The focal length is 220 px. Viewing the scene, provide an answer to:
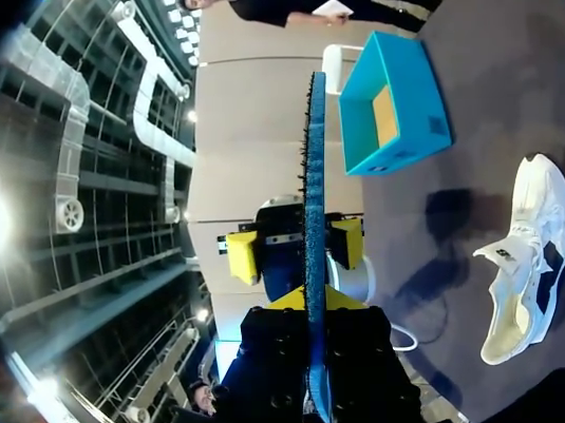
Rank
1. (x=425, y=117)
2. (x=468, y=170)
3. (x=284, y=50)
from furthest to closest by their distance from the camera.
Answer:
(x=284, y=50)
(x=425, y=117)
(x=468, y=170)

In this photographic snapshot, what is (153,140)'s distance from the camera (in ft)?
14.11

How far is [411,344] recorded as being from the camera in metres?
0.51

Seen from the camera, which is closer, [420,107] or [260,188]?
[420,107]

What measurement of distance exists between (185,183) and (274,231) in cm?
666.0

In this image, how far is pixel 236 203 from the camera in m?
1.73

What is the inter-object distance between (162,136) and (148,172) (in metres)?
1.01

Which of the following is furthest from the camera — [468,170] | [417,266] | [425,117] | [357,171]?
[357,171]

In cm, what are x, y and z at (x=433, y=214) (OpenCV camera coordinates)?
(36.0, 1.0, 44.6)

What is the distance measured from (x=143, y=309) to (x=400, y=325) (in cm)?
573.3

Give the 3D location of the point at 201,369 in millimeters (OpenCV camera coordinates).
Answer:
(-2708, 4806, 5241)

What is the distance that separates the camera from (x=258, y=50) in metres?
1.58

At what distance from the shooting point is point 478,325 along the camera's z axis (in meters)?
0.26

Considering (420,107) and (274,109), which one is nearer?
(420,107)

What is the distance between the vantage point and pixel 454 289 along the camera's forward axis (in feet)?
1.18

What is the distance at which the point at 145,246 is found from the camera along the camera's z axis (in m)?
5.08

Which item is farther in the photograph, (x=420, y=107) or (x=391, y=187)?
(x=391, y=187)

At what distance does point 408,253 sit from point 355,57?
185.9cm

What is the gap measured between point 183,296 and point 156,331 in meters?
1.84

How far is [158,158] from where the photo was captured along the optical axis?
5.09 m

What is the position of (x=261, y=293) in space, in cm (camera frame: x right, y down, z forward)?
(-21.8, 78.2, 202.2)

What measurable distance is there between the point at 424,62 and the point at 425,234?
1.447 ft

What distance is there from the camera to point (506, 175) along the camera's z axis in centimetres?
21.9
